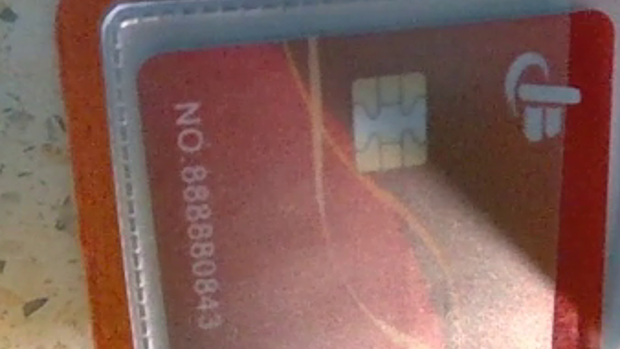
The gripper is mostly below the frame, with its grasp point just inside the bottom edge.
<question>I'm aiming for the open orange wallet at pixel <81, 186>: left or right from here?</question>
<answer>Left, judging by the image.</answer>
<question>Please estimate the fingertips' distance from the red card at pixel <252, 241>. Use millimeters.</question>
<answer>I estimate 17 mm.</answer>
